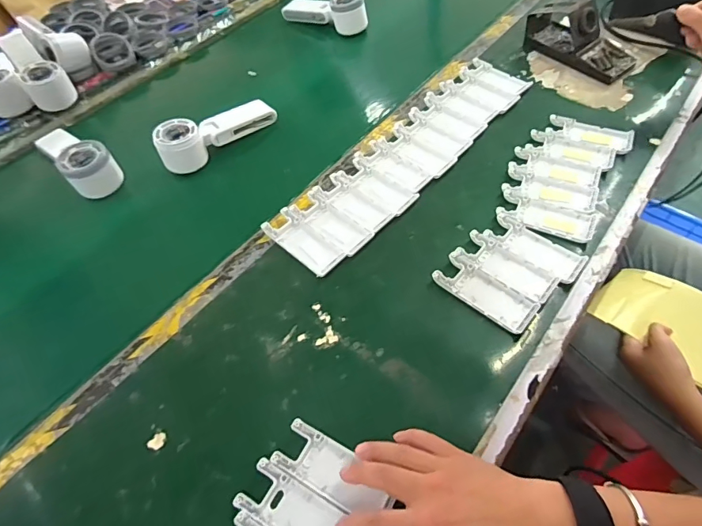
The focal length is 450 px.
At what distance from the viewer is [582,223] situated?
1.593 ft

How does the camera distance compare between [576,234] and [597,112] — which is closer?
[576,234]

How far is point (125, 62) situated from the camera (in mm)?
780

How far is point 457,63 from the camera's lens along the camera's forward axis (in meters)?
0.699

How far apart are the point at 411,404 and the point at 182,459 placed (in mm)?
204

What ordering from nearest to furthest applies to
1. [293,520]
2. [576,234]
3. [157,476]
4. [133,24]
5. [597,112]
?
[293,520] < [157,476] < [576,234] < [597,112] < [133,24]

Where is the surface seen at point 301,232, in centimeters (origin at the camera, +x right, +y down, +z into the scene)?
(-5.7, -3.7, 52.5)

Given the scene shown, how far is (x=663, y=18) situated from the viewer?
1.757 ft

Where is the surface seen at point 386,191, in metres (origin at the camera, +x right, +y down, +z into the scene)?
(0.045, -0.089, 0.546)

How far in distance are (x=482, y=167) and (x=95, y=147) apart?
50.3 cm

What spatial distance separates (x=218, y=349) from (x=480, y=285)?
274mm

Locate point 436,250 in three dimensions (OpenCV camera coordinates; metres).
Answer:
(0.096, -0.014, 0.488)

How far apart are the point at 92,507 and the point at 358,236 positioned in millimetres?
338

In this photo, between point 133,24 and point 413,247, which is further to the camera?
point 133,24

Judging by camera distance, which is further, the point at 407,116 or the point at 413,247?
the point at 407,116

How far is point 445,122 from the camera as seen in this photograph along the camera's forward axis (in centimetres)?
60.9

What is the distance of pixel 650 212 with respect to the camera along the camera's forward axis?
1170 millimetres

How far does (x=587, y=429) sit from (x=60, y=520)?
35.25 inches

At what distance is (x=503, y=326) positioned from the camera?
427 mm

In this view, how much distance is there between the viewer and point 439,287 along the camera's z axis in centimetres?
46.5

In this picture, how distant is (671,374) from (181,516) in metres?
0.496

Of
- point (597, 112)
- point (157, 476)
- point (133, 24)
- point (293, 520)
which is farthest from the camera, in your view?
point (133, 24)

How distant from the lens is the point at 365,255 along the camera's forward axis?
0.499m
